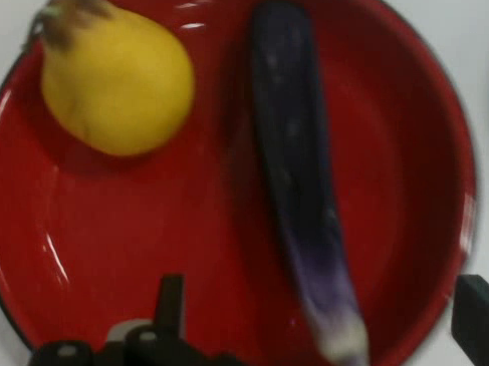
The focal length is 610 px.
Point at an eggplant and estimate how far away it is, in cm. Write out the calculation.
Location: (299, 153)
Endpoints: (274, 201), (334, 190)
Size in the image = sqrt((334 - 274)**2 + (201 - 190)**2) = 61 px
Actual size ~ 3.1 cm
Depth = focal length * actual size / size in the image = 610 * 3.1 / 61 = 31.0 cm
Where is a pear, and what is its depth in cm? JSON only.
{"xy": [117, 80], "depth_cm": 28.1}
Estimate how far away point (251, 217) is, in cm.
32.0
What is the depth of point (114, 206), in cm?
32.4
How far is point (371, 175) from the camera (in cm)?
31.9
